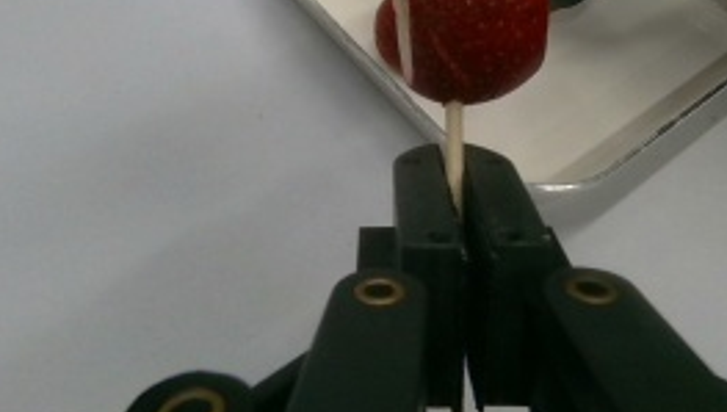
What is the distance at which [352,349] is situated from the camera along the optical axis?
6.2cm

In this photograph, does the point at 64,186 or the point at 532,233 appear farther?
the point at 64,186

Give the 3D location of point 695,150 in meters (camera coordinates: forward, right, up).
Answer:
(0.187, 0.106, 0.018)

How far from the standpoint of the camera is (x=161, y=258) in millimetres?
158

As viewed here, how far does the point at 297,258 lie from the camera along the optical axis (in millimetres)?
160

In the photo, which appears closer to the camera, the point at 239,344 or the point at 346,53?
the point at 239,344

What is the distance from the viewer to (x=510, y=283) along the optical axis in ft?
0.241

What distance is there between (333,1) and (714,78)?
0.136 metres

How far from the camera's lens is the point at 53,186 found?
166mm

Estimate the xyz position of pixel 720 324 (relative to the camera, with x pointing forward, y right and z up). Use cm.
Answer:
(15.9, 9.5, -3.2)

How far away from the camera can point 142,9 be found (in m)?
0.202

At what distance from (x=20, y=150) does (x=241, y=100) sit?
0.207 ft

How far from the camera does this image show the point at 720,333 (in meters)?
0.157

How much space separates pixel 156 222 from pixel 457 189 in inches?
4.00

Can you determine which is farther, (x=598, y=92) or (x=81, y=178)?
(x=598, y=92)

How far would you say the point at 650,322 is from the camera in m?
0.061

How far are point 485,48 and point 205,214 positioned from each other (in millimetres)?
107
